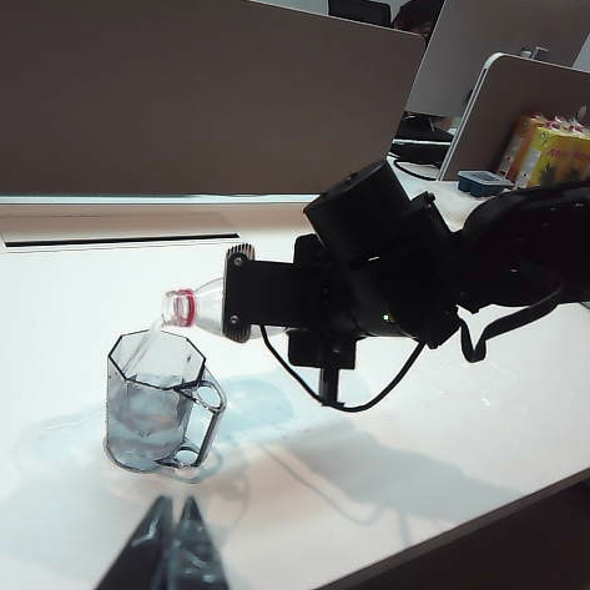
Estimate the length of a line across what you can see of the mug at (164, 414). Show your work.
Actual size ≈ 11.8 cm
Edge pixels: (163, 465), (168, 332)
Size in pixels = sqrt((168 - 163)^2 + (465 - 332)^2) = 133 px
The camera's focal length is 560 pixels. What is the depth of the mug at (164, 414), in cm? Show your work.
Depth = focal length * actual size / size in pixels = 560 * 11.8 / 133 = 49.7 cm
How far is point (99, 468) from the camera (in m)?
0.496
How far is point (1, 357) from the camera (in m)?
0.592
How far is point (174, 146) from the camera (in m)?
0.953
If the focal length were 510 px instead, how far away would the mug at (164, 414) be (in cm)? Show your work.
Depth = focal length * actual size / size in pixels = 510 * 11.8 / 133 = 45.2 cm
